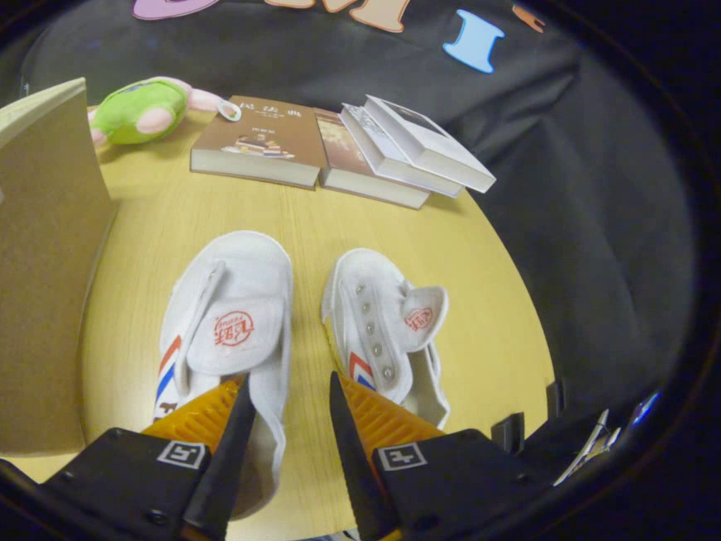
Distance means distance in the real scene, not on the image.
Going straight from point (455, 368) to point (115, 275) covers 35.8 centimetres.
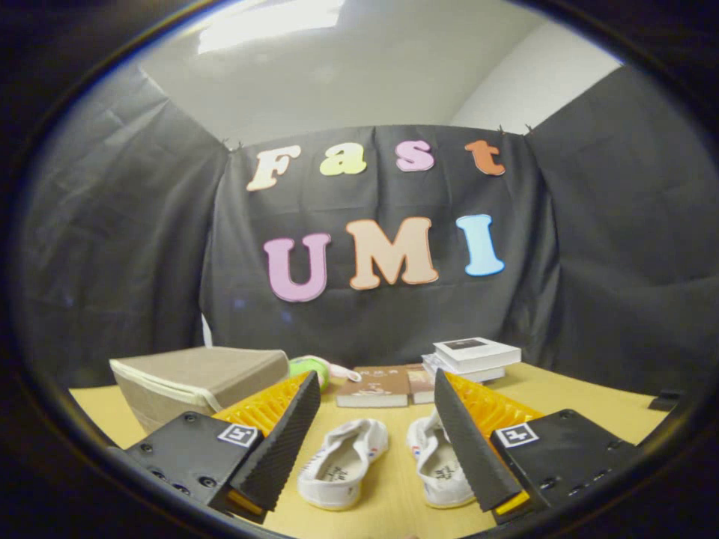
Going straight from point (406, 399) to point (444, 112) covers 269.3 centimetres.
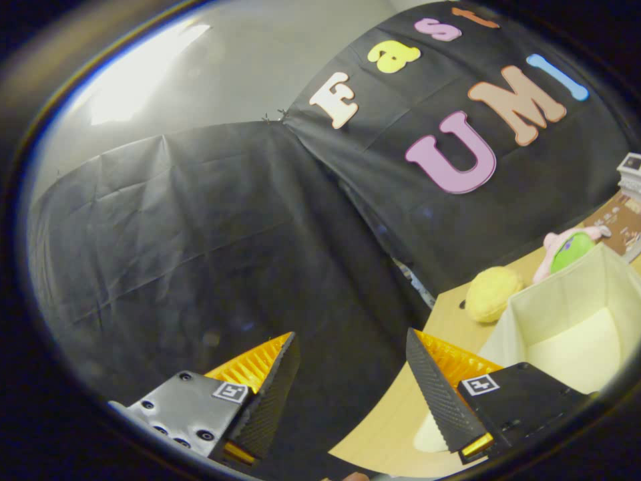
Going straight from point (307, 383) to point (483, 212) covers 98.8 centimetres.
